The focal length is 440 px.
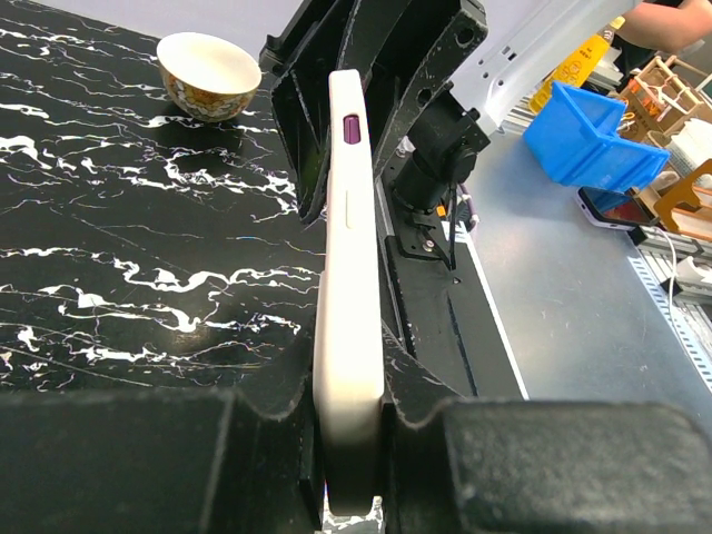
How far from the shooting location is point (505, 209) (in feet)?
2.208

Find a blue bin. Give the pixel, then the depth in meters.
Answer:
(590, 139), 0.716 meters

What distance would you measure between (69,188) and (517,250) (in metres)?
0.547

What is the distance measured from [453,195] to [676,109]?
3.456m

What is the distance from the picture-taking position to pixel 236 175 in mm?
495

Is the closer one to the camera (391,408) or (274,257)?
(391,408)

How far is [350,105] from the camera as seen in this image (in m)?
0.148

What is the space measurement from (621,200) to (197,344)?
0.804 metres

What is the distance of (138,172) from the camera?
17.47 inches

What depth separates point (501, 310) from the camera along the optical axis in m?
0.532

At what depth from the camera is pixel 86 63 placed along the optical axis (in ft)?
1.667

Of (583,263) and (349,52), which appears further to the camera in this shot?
(583,263)

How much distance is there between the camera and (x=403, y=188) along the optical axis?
0.553 metres

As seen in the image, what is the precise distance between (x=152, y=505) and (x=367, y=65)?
0.657ft

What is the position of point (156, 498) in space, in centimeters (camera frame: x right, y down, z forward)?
(-1.4, 1.6, 3.0)

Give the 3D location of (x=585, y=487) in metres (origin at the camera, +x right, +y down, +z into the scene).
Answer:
(0.016, 0.015, 0.030)

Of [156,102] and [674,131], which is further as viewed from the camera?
[674,131]

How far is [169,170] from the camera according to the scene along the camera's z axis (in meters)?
0.461
